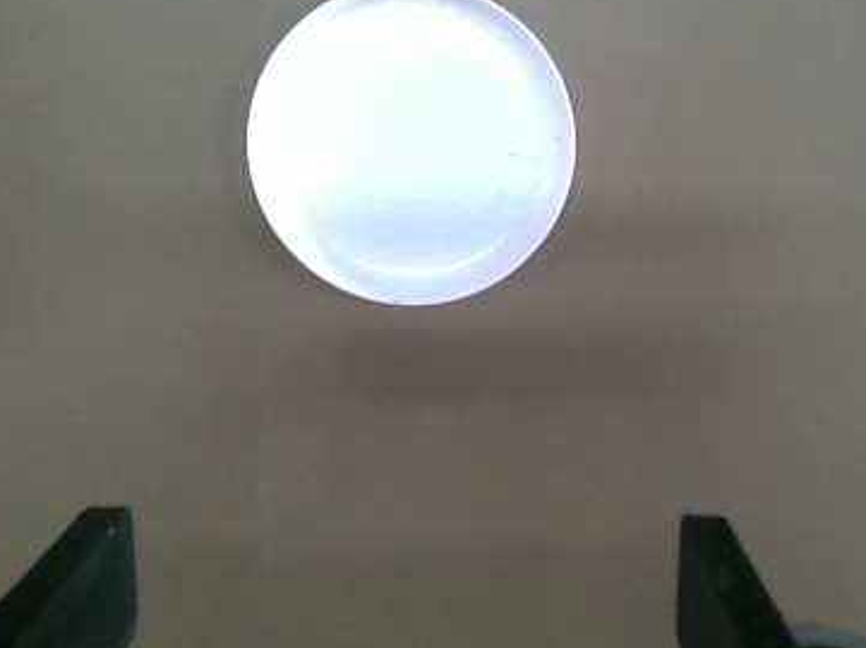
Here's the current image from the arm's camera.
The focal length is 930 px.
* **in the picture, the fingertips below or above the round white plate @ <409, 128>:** below
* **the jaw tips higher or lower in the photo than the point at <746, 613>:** higher
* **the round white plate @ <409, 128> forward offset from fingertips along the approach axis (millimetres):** 385
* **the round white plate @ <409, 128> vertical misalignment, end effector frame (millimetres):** 57 up
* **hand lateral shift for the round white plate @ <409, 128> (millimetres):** 25 left
